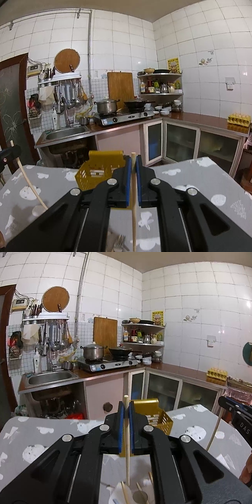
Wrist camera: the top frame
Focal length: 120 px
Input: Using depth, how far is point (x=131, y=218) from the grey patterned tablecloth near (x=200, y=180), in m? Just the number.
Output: 0.29
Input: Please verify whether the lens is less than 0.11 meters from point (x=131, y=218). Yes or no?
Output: No.
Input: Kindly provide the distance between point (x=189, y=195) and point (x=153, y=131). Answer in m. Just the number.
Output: 1.48
